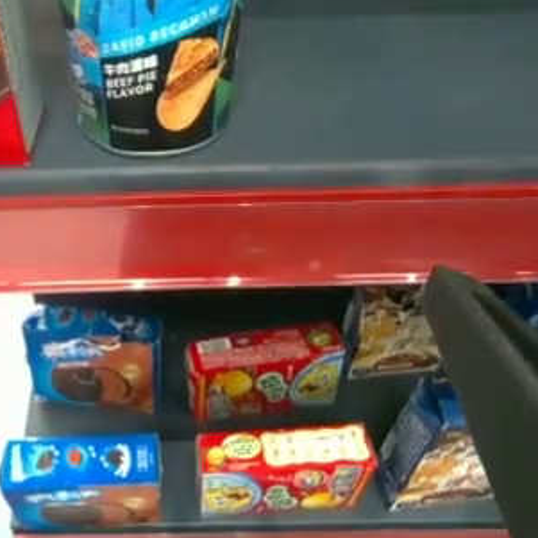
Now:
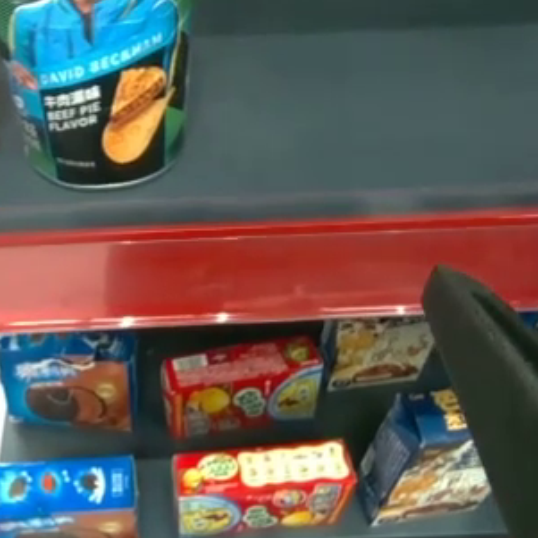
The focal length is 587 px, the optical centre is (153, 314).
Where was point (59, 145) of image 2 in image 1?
[115, 112]
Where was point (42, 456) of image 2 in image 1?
[68, 432]
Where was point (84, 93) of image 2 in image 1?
[143, 62]
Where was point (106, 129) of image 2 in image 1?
[160, 97]
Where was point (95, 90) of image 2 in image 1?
[153, 59]
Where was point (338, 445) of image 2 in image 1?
[359, 429]
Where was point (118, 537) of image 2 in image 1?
[141, 512]
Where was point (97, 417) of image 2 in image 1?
[121, 398]
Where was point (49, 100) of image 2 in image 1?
[108, 68]
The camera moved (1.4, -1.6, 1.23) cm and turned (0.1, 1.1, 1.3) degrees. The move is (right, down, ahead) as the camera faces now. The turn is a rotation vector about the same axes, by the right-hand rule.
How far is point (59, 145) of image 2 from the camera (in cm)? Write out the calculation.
Match in image 1: (115, 112)
Lens distortion: small
With the camera's turn undone = (115, 112) rotated by (-0.1, -1.1, -1.3) degrees = (99, 114)
Parallax in x = 99 − 59 = 40 px
Pixels from centre = 99 − 153 = -54 px
Depth = (focal length × move right − pixels from centre × move ahead) / parallax = (587 × 1.4 − (-54) × 1.23) / 40 = (821.8 − (-66.42)) / 40 = 888.22 / 40 = 22.2 cm
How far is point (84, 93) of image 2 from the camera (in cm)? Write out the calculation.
Match in image 1: (143, 62)
Lens distortion: small
With the camera's turn undone = (143, 62) rotated by (-0.1, -1.1, -1.3) degrees = (126, 63)
Parallax in x = 126 − 84 = 42 px
Pixels from centre = 126 − 153 = -27 px
Depth = (focal length × move right − pixels from centre × move ahead) / parallax = (587 × 1.4 − (-27) × 1.23) / 42 = (821.8 − (-33.21)) / 42 = 855.01 / 42 = 20.4 cm
